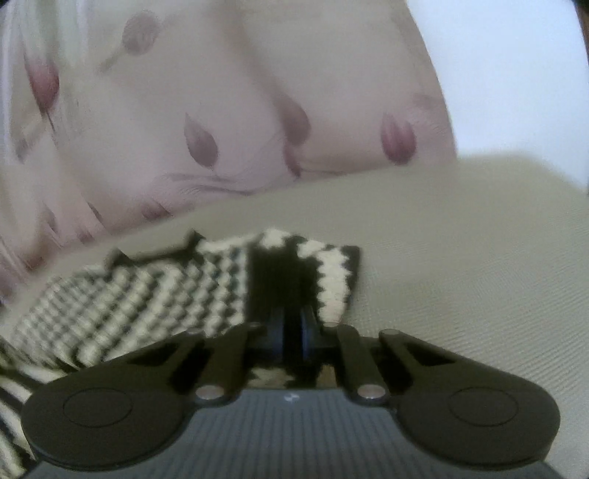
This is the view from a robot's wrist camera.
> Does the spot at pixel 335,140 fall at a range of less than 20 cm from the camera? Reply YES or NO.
NO.
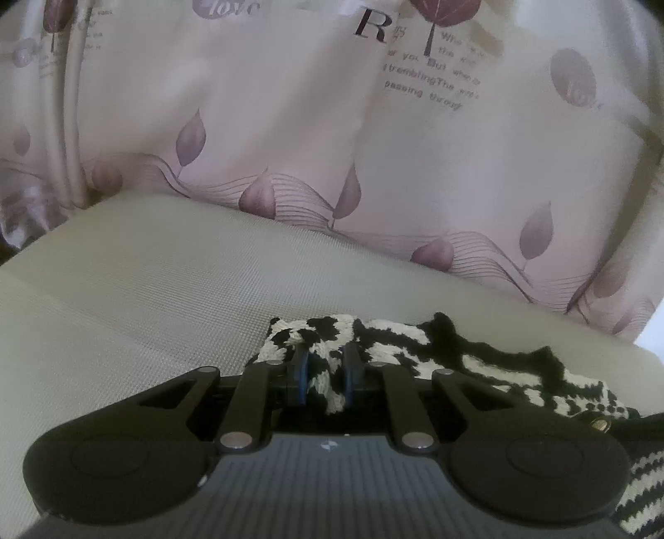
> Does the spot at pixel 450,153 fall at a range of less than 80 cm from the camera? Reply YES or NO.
YES.
